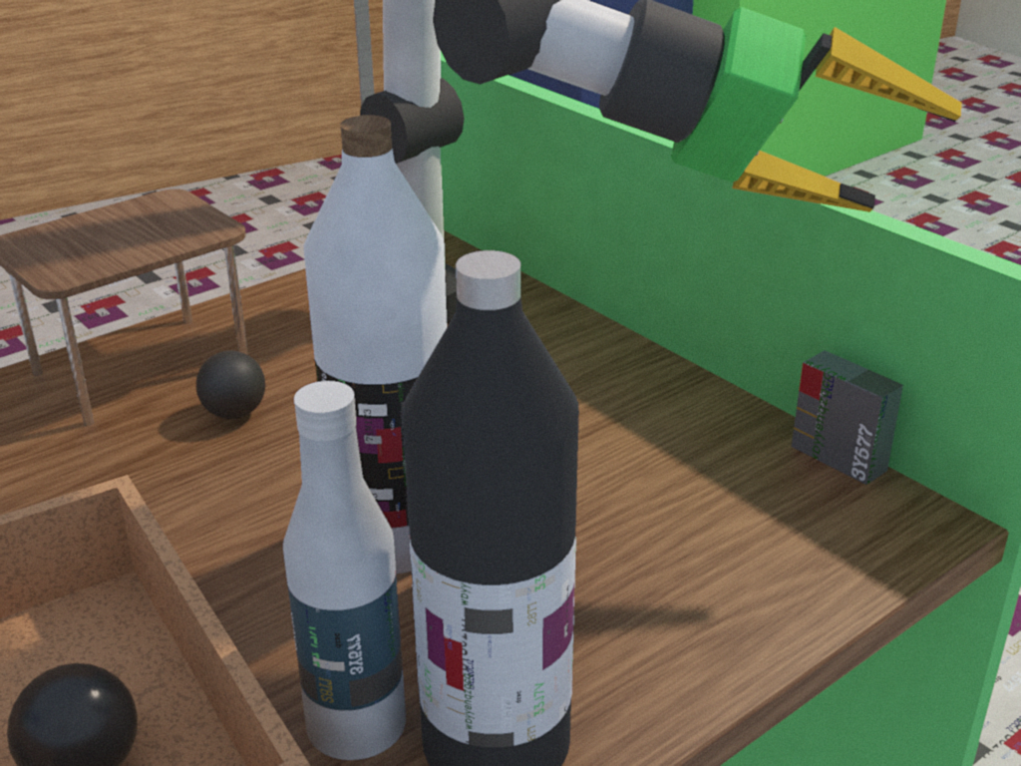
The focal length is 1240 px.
distance from camera to the bottle located at x=493, y=531? Round it.

about 60 cm

the ball located at x=230, y=384 further from lens than the spot at x=440, y=761

yes

Report the depth value at the spot at x=225, y=674. Round it.

about 69 cm

If I'm looking through this camera, how far away is the spot at x=214, y=632? Round it.

about 71 cm

If you stretched a string from the bottle located at x=493, y=531 straight to the ball located at x=230, y=384, how long would it be? Round it.

about 46 cm

